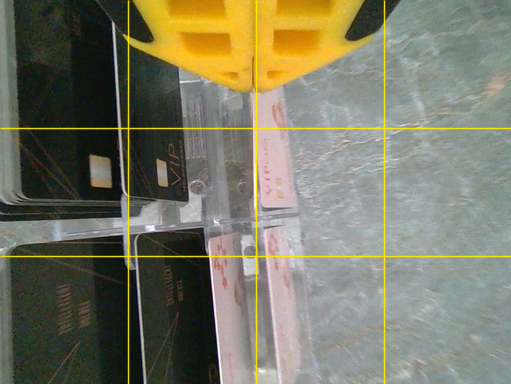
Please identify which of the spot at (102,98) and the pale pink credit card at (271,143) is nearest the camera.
the spot at (102,98)
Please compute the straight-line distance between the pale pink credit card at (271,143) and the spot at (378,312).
13.2 centimeters
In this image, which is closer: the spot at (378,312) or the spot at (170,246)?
the spot at (170,246)
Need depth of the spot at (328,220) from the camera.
20.6 centimeters
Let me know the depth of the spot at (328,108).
21.4 centimeters
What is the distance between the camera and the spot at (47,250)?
9.4 centimeters
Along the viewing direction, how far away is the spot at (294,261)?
20.2 centimeters
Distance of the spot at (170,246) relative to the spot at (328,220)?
11.8 centimeters
